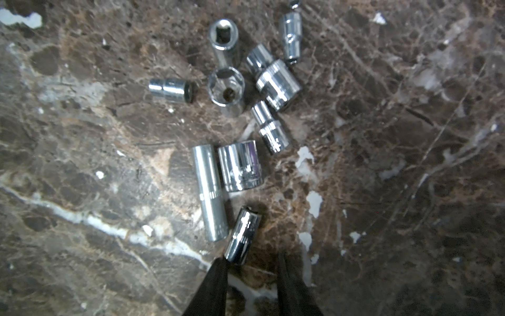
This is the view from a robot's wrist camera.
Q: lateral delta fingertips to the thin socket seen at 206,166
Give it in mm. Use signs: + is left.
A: 22
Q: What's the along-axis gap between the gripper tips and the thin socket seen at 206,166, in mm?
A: 14
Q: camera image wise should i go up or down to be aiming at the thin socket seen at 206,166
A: up
